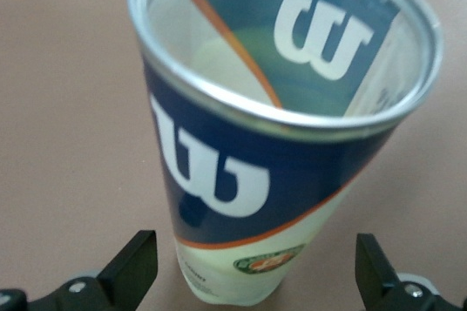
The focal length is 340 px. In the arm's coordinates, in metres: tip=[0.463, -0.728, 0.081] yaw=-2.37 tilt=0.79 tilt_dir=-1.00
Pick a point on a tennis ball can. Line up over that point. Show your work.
Tennis ball can: pixel (258, 173)
Where the gripper would land: (240, 294)
Offset right in the picture ≈ -0.012 m, ignoring height (the point only appears right of the landing spot because of the viewpoint)
Offset up in the picture ≈ -0.015 m, ignoring height (the point only appears above the landing spot because of the viewpoint)
Picture right, in the arm's axes = (cos(yaw), sin(yaw)) = (cos(-2.37), sin(-2.37)) = (-0.717, -0.697)
Picture up, in the arm's axes = (-sin(yaw), cos(yaw)) = (0.697, -0.717)
Move = offset right × picture right + offset up × picture up = -0.012 × (-0.717, -0.697) + (-0.015) × (0.697, -0.717) = (-0.002, 0.019) m
Goal = tip + move = (0.463, -0.728) + (-0.002, 0.019) = (0.461, -0.709) m
Length of the move = √((-0.002)² + 0.019²) = 0.019 m
Already lined up (within 0.02 m)? 0.019 < 0.02, so yes
